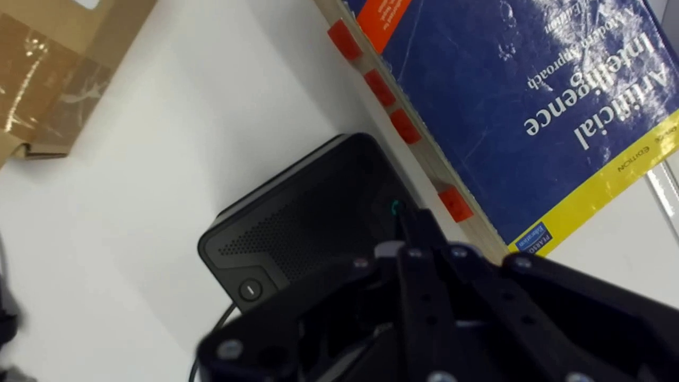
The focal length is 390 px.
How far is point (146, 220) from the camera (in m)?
0.28
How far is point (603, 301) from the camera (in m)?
0.10
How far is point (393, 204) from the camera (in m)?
0.23
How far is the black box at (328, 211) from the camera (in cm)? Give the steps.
Actual size ≈ 12.0 cm
Endpoints: (219, 283), (393, 169)
Size in the image = √((393 - 219)² + (283 - 169)²) = 208 px
Depth = focal length × actual size / size in the image = 390 × 12.0 / 208 = 22.5 cm
